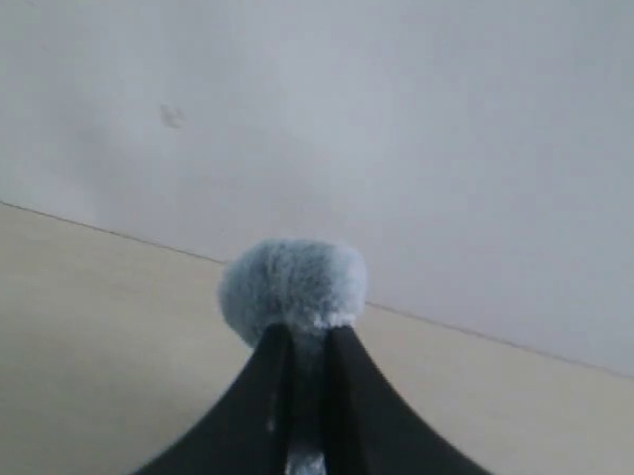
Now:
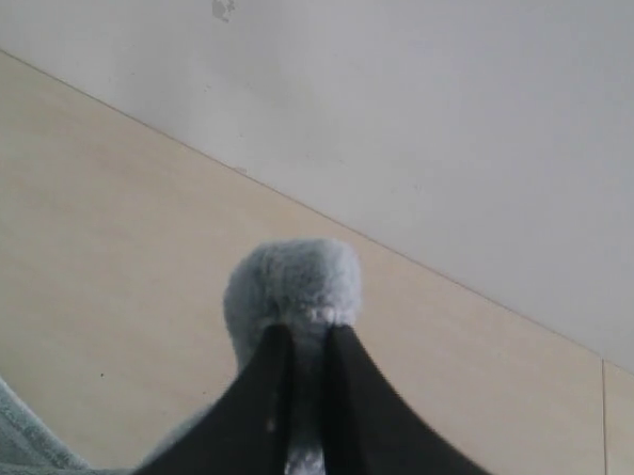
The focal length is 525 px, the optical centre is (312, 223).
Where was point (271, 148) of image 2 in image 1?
[256, 236]
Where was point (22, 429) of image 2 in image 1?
out of view
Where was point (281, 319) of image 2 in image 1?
moved
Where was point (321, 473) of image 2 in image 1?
moved
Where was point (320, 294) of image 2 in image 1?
moved
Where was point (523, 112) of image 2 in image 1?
[491, 157]
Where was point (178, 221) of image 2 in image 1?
[176, 330]
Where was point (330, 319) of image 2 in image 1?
moved
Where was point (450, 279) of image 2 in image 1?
[466, 329]
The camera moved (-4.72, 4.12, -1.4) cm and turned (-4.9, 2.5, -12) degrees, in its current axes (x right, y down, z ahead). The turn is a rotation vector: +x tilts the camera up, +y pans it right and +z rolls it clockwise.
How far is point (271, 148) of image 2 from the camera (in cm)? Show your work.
Match in image 1: (256, 236)
Lens distortion: small
Without the rotation = (256, 236) rotated by (4.9, -2.5, 12) degrees = (236, 177)
Disparity in x = 236 - 271 = -35 px
Pixels from centre = 236 - 312 = -76 px
Depth = (focal length * move right - pixels from centre * move ahead) / disparity = (525 * (-4.72) - (-76) * (-1.4)) / (-35) = (-2478 - 106.4) / (-35) = -2584.4 / (-35) = 73.8 cm
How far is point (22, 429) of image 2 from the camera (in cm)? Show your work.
Match in image 1: out of view, so can't triangulate
Depth: about 45.8 cm
